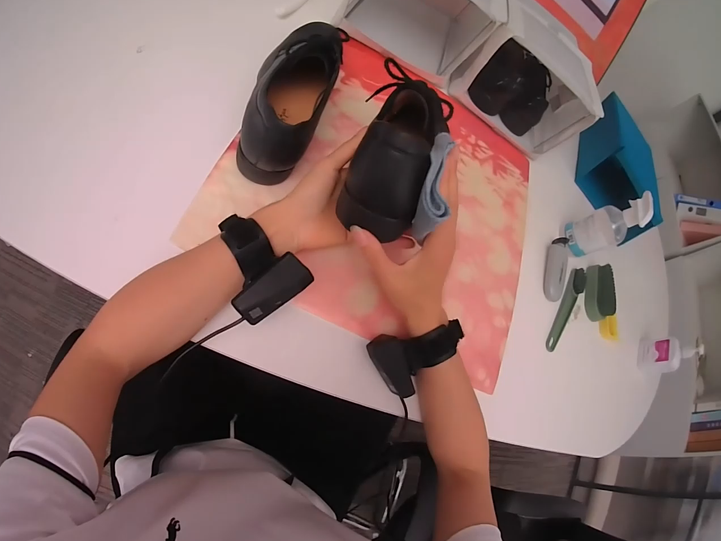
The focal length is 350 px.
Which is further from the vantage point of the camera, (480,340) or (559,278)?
(559,278)

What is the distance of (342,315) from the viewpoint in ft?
1.221

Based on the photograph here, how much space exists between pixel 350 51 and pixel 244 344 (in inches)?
18.08

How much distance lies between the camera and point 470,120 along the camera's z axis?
535mm

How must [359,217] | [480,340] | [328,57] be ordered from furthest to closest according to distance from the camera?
[480,340], [328,57], [359,217]

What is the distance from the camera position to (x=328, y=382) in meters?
0.349

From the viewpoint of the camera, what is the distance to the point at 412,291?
325 mm

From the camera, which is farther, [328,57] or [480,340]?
[480,340]

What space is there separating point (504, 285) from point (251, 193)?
0.363 m

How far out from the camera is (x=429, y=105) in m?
0.322

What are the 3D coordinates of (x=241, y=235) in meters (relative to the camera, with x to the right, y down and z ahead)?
(-0.107, -0.032, 0.298)

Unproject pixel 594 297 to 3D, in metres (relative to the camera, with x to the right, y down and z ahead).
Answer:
(0.457, 0.047, 0.562)

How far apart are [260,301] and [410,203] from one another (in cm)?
15.3

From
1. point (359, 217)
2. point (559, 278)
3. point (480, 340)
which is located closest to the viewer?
point (359, 217)

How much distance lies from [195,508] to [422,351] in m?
0.265

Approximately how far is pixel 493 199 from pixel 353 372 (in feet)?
1.125

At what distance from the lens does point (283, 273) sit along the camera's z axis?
294mm

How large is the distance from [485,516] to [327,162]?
0.412 metres

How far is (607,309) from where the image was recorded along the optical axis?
1.780 ft

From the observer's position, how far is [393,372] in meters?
0.354

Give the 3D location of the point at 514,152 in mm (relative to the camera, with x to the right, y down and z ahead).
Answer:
(288, -217, 571)

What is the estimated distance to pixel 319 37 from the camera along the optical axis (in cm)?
31.8

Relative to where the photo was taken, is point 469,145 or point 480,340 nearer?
point 480,340
